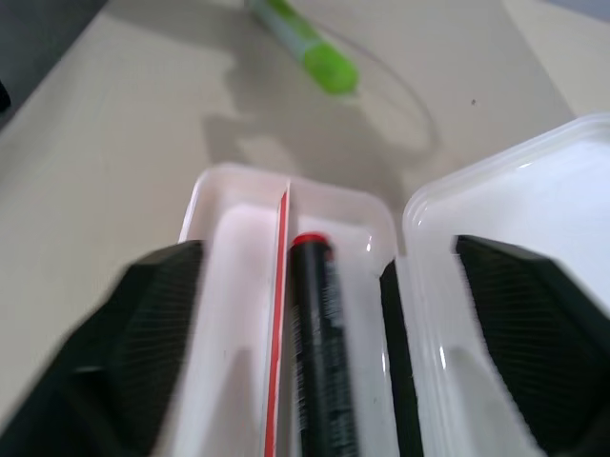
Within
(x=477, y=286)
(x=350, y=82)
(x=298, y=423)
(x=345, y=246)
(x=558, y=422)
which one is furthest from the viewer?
(x=350, y=82)

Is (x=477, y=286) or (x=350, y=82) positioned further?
(x=350, y=82)

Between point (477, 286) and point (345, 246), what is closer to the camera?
point (477, 286)

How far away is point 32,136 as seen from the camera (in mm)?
165

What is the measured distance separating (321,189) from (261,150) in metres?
0.044

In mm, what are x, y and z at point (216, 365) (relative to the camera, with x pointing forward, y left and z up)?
(135, 30, -49)

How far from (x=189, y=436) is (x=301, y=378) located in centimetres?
4.1

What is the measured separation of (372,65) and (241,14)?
102 millimetres

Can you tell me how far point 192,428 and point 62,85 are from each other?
6.86 inches

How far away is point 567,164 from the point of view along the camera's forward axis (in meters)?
0.141

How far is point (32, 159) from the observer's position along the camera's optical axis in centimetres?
15.7

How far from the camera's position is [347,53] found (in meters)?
0.286

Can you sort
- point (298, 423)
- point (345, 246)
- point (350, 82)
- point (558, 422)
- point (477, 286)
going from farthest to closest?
point (350, 82) → point (345, 246) → point (298, 423) → point (477, 286) → point (558, 422)

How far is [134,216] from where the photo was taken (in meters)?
0.152

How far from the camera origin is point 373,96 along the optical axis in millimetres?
259

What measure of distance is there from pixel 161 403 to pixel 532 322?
7.1 cm

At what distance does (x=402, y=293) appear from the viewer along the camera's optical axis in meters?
0.152

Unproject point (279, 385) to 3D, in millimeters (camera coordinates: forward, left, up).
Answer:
(133, 7, -56)

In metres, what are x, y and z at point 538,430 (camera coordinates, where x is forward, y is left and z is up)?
(0.069, -0.044, -0.038)

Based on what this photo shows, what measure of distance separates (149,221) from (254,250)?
4.5 cm

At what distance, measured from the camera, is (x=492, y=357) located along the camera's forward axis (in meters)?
0.085

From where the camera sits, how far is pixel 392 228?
179mm

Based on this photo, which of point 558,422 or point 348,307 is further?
point 348,307
